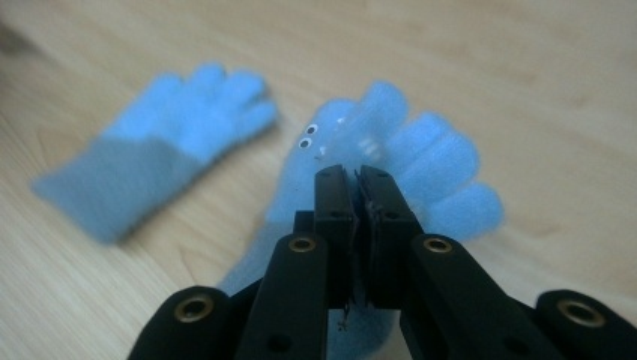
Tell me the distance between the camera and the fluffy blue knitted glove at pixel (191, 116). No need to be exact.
roughly 19 cm

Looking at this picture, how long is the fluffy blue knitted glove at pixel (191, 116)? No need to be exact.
roughly 13 cm

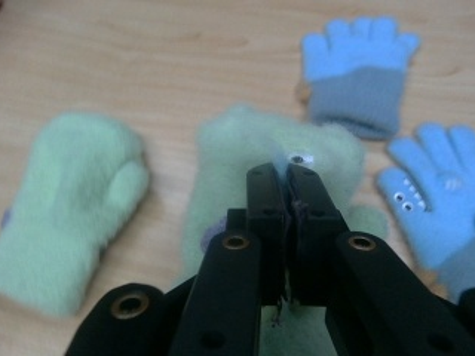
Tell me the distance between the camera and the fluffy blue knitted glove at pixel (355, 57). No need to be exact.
roughly 24 cm

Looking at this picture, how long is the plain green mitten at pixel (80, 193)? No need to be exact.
roughly 11 cm

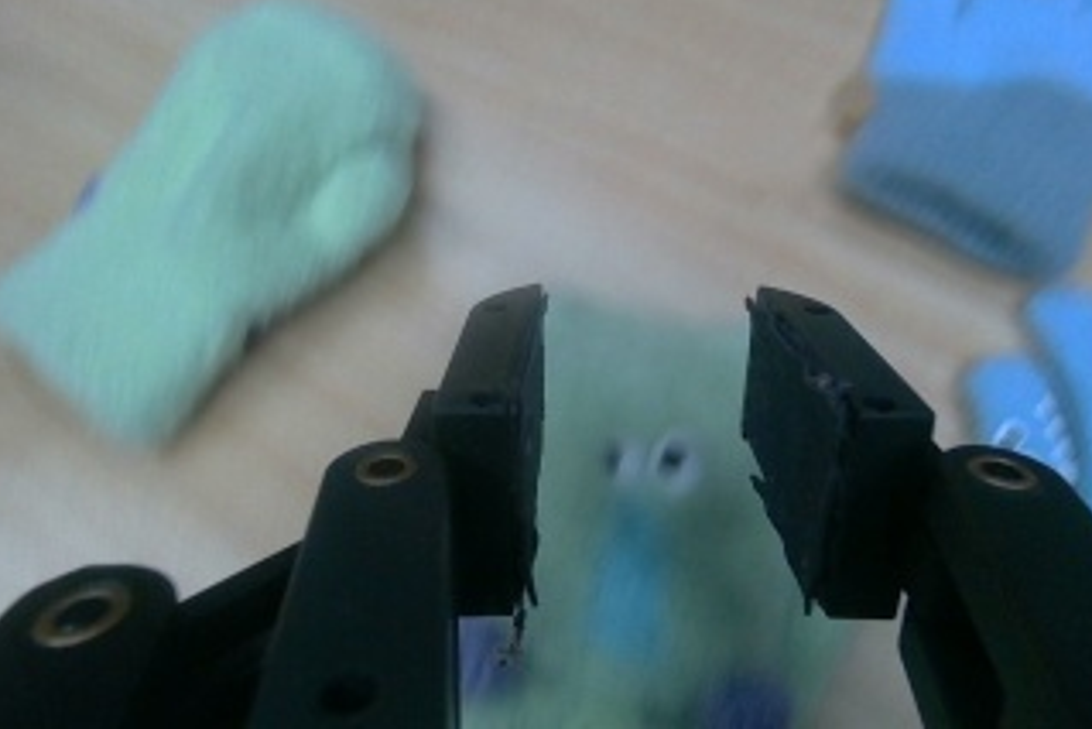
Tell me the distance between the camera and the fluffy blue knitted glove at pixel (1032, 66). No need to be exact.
roughly 20 cm

